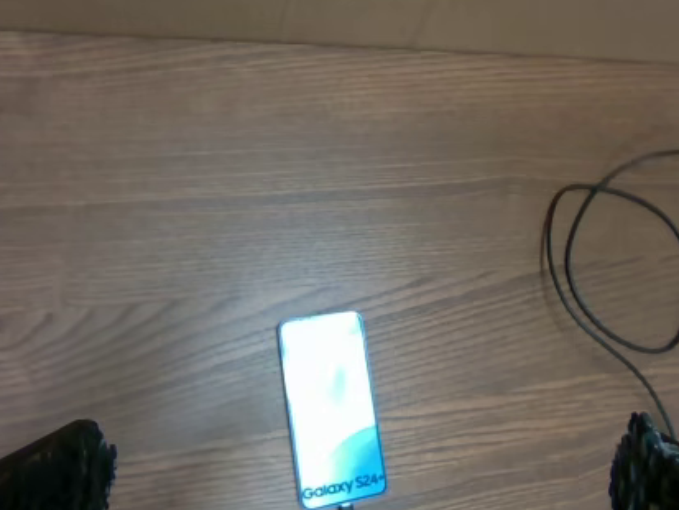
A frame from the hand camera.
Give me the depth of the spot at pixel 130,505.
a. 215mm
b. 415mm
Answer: b
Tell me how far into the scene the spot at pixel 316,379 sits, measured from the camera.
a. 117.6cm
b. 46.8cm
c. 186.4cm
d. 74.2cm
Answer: b
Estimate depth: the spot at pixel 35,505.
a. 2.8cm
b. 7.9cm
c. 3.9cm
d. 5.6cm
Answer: b
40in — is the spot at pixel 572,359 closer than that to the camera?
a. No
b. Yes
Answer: b
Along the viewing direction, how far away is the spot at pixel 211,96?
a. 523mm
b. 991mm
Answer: a
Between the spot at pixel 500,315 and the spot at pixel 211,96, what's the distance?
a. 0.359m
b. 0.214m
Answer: a
